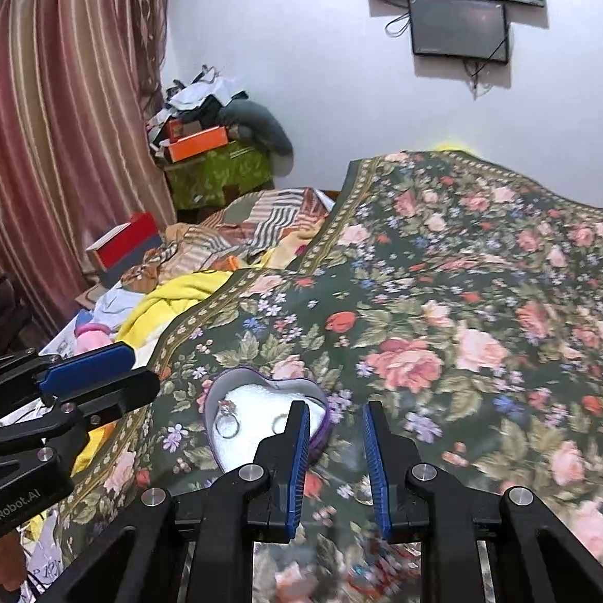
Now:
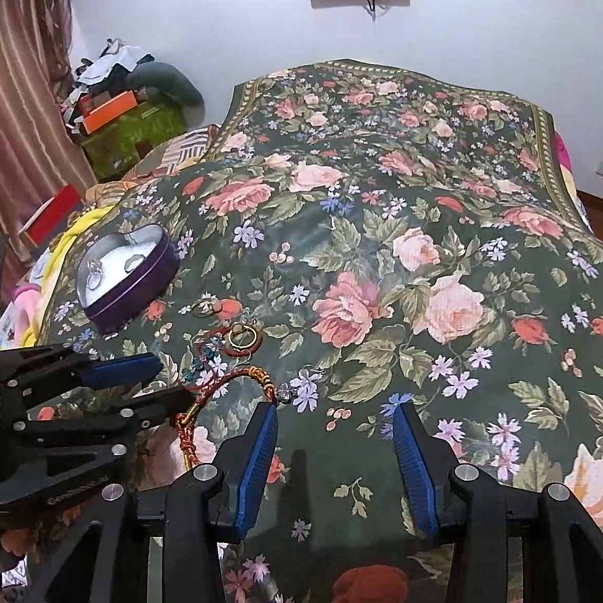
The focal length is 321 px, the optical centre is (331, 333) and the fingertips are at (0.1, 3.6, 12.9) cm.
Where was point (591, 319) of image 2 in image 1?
out of view
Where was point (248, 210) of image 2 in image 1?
[422, 392]
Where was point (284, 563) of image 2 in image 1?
out of view
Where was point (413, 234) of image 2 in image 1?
[567, 449]
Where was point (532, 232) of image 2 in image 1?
out of view
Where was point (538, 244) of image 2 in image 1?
out of view
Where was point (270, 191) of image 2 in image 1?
[439, 365]
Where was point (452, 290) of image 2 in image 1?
[592, 517]
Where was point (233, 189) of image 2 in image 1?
[396, 349]
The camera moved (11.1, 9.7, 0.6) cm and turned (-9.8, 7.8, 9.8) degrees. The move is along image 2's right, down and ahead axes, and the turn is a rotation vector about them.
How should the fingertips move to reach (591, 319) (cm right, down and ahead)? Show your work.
In image 1: out of view, so can't triangulate
Depth ~ 13.9 cm
Right of the camera ~ 15.0 cm
Down from the camera ~ -0.8 cm
From the fingertips = (right, down, depth) - fingertips = (15.0, -0.8, 13.9) - (0.1, 3.6, 12.9) = (14.9, -4.4, 1.0) cm
If I closed now, would that point be between the fingertips? no
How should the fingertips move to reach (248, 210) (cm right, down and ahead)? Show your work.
In image 1: (422, 392)
Lens distortion: too large to triangulate
Depth ~ 24.9 cm
Right of the camera ~ -6.9 cm
Down from the camera ~ -10.3 cm
From the fingertips = (right, down, depth) - fingertips = (-6.9, -10.3, 24.9) - (0.1, 3.6, 12.9) = (-7.0, -13.9, 12.0) cm
If I closed now, would that point be between the fingertips? no
